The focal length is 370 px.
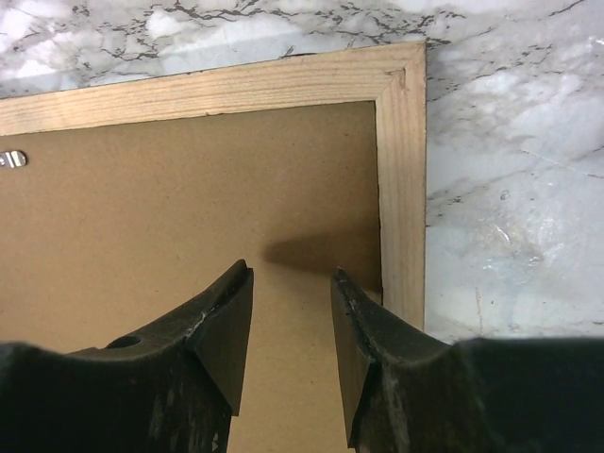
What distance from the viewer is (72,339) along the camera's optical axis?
225 mm

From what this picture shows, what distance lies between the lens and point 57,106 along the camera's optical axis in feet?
0.491

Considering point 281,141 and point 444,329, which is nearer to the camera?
point 281,141

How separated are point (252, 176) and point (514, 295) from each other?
0.377ft

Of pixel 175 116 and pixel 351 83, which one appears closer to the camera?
pixel 351 83

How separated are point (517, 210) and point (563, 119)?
0.109 ft

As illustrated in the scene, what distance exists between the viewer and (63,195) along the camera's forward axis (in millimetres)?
182

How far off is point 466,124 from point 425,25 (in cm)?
3.6

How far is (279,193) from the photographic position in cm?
14.8

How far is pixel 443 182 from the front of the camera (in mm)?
137

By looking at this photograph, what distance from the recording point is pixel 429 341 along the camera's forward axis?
77 millimetres

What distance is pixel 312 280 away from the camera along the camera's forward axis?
0.159m

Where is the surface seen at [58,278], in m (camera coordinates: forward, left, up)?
(0.207, 0.140, -0.028)

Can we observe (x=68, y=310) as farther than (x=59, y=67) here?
Yes

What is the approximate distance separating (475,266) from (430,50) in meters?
0.082

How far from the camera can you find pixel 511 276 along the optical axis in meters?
0.143

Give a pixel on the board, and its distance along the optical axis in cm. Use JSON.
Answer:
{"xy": [190, 190], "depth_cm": 16.0}

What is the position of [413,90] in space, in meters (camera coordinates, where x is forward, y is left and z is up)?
(0.111, -0.033, 0.042)
